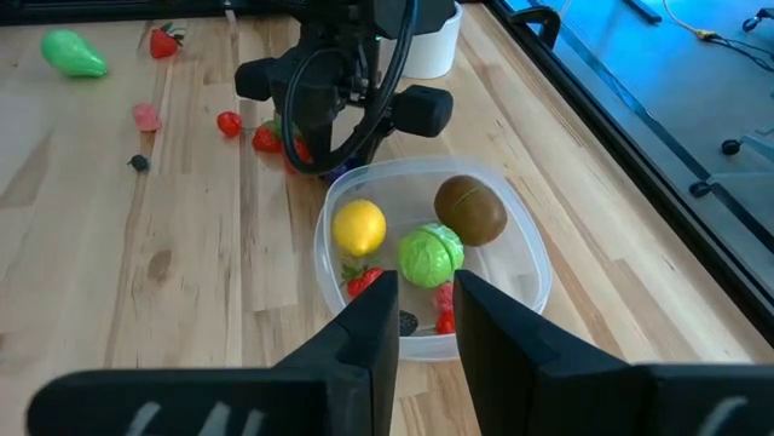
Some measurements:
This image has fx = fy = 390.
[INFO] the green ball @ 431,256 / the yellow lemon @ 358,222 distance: 63 mm.
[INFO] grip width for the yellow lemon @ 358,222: 42 mm.
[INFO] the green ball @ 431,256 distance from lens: 299 mm.
